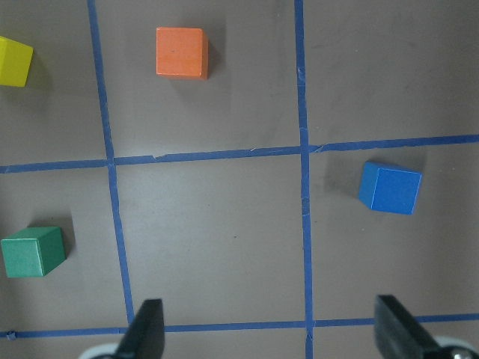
### Which edge of the image, right or left, is the yellow block at pixel 16,54 closer to than the gripper is?
Left

### Suppose the image is mirrored across its horizontal midline. Is the yellow block at pixel 16,54 then right or left of centre?
Left

### Does the green block at pixel 34,250 come before or after the image centre in a right-to-left scan?
After

### Which way should the green block at pixel 34,250 slide to get farther from the centre of the photo, right or left?
Left

